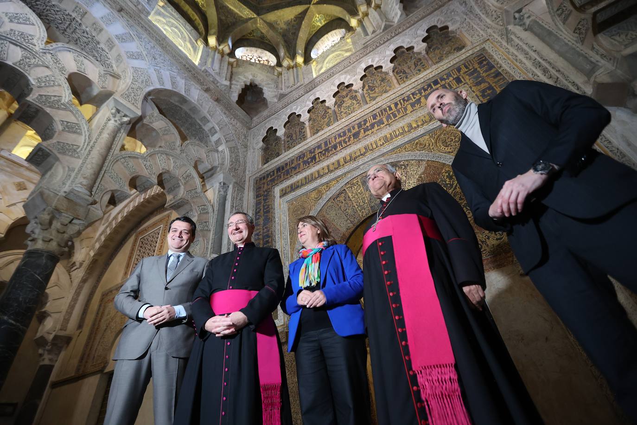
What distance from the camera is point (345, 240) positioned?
3.73 meters

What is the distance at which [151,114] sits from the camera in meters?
4.70

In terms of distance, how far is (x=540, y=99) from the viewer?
1347 mm

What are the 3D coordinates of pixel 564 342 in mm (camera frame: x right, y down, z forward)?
(1810, 954, 2252)

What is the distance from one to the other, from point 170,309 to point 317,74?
6.03 m

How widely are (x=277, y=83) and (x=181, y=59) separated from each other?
6.88 ft

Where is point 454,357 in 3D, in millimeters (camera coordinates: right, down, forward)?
(506, 539, 1142)

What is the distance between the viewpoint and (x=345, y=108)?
5109mm

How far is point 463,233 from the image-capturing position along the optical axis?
1.41 metres

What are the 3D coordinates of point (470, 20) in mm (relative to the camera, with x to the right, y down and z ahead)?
(2155, -2721, 4344)

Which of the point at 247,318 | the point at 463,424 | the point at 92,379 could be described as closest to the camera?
the point at 463,424

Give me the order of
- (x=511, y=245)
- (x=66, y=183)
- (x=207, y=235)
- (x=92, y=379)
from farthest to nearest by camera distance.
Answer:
(x=92, y=379), (x=207, y=235), (x=66, y=183), (x=511, y=245)

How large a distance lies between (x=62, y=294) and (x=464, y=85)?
921cm

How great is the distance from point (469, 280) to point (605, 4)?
274 centimetres

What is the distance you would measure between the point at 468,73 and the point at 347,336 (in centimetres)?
372

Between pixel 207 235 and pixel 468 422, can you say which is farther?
pixel 207 235

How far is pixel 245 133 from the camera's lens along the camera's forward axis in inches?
248

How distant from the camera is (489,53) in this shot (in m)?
3.83

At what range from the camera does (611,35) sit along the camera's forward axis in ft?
8.07

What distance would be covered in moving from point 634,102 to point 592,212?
2260 millimetres

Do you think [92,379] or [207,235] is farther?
[92,379]

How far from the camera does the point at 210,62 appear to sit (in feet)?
21.2
